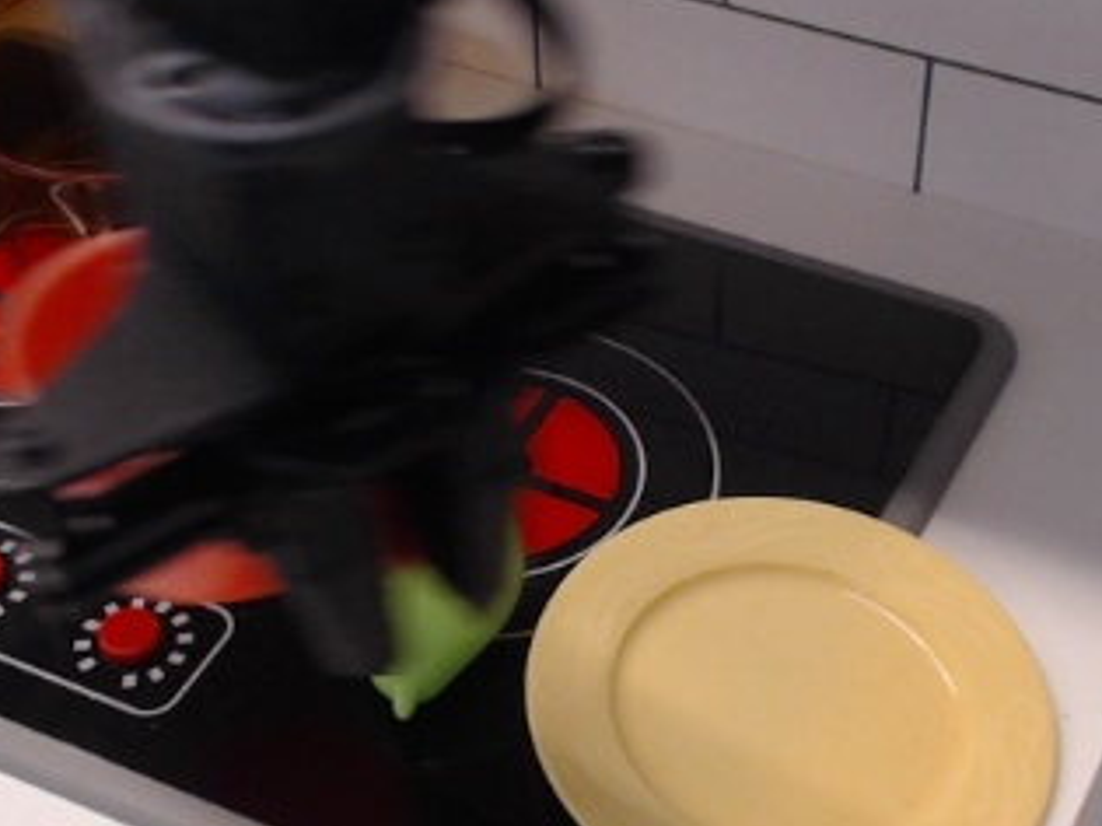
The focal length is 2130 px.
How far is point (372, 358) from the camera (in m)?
0.279
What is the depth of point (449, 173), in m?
0.299
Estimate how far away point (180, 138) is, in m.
0.242
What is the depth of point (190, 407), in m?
0.273
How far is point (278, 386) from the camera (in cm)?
27.6
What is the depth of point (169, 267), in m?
0.290
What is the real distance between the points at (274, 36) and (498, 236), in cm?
6.3
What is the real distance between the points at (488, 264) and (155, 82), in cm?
5.9
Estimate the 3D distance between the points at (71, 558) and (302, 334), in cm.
4.5
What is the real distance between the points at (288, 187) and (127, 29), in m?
0.026
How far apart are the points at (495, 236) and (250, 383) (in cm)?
4.1
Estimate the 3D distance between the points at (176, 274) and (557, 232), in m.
0.052
